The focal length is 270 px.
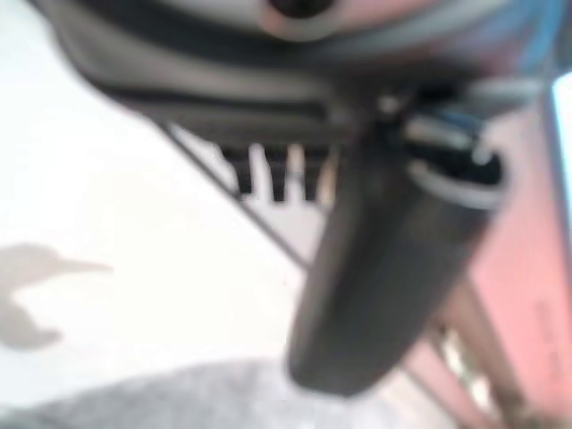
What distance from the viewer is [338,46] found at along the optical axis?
38mm

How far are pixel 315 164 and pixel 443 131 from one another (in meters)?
0.10

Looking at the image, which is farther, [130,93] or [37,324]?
[37,324]

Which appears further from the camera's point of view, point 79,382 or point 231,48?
point 79,382

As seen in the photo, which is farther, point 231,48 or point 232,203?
point 232,203

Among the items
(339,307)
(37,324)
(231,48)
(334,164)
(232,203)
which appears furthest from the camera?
(232,203)

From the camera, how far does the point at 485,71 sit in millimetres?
43

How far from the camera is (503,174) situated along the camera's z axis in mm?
51

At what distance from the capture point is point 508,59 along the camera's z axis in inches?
1.64

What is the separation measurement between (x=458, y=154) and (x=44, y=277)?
0.50m

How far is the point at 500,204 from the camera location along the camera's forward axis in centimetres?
4.3

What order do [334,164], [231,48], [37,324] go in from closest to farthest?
[231,48] < [334,164] < [37,324]

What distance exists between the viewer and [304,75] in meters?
0.04

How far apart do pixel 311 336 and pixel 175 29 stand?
6.4 cm

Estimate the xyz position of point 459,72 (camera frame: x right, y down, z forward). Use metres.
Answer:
(0.026, -0.024, 0.043)

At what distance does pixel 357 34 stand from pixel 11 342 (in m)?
0.49

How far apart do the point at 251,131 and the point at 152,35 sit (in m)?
0.03

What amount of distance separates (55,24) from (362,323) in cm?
7.3

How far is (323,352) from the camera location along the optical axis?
68 mm

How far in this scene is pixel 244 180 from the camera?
0.579ft

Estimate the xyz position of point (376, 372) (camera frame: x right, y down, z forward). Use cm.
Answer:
(2.0, 3.8, 7.0)

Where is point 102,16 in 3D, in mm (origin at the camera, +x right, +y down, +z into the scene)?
(-26, -27, 35)

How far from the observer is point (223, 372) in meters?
0.54
